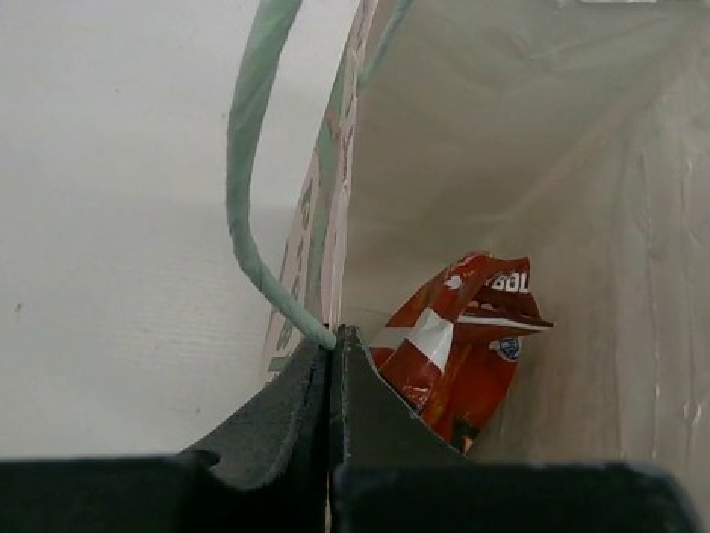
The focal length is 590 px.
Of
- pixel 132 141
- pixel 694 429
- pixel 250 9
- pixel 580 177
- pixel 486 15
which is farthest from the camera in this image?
pixel 250 9

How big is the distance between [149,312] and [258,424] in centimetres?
31.7

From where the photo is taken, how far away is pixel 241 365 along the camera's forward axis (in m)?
0.383

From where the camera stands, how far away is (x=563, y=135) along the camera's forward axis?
23.6 cm

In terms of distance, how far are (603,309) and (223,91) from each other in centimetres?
31.6

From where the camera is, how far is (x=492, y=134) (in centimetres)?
24.5

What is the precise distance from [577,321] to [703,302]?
7.6 cm

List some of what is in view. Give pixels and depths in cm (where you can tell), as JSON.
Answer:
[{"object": "red-and-dark packet", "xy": [459, 339], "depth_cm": 23.9}, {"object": "string handle", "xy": [241, 132]}]

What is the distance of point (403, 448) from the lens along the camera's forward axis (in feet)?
0.264

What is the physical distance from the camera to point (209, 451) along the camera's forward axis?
7.8 centimetres

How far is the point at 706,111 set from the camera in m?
0.173

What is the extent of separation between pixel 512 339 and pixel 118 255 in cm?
26.7

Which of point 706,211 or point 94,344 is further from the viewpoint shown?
point 94,344

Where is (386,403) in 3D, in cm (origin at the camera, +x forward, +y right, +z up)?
(10.0, 0.5, -2.3)

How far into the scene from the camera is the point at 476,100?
22.6 centimetres

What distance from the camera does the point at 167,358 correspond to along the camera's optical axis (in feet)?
1.244

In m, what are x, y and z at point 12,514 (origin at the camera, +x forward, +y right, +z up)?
(0.034, -0.019, -0.014)

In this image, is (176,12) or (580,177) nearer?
(580,177)
